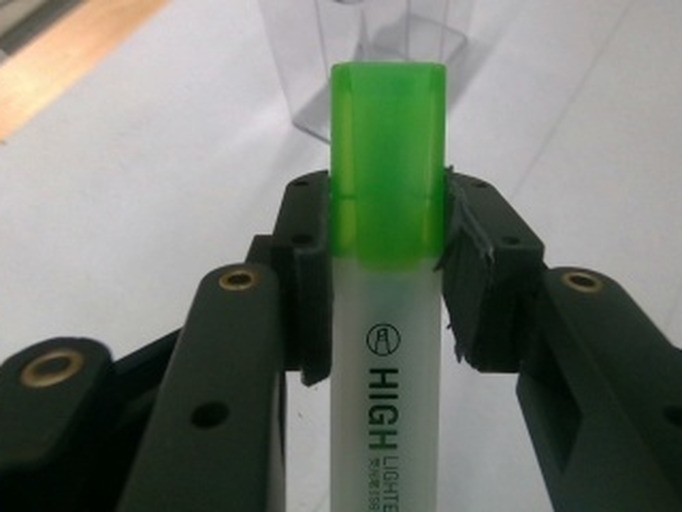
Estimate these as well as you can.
- The spot at pixel (529, 180) vs the highlighter at (388, 246), which is nearer the lens?
- The closer one is the highlighter at (388, 246).
- The spot at pixel (476, 35) vs the spot at pixel (229, 333), which is nearer the lens?
- Looks like the spot at pixel (229, 333).
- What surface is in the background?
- The background is a plain white surface.
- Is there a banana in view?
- No, there is no banana in view.
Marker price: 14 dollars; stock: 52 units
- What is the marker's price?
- The marker's price is 14 dollars.
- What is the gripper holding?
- A highlighter with a green cap
